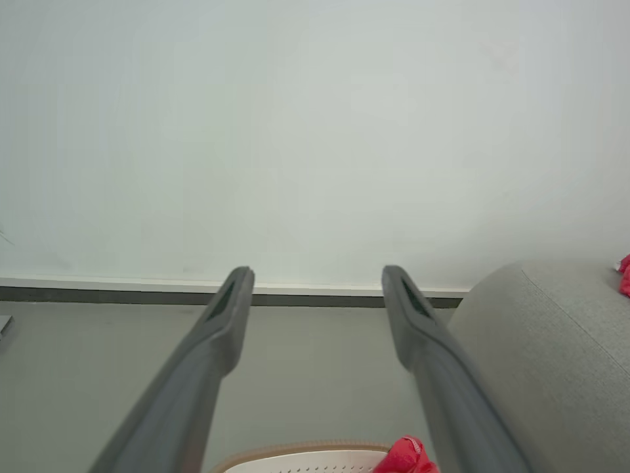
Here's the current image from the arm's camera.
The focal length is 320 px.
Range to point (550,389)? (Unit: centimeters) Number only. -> 42.5
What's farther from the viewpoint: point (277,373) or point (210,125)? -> point (277,373)
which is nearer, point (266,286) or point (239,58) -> point (239,58)
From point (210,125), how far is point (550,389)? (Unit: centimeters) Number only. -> 65.7
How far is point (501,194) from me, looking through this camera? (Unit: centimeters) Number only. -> 74.9
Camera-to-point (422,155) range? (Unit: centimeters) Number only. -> 66.0
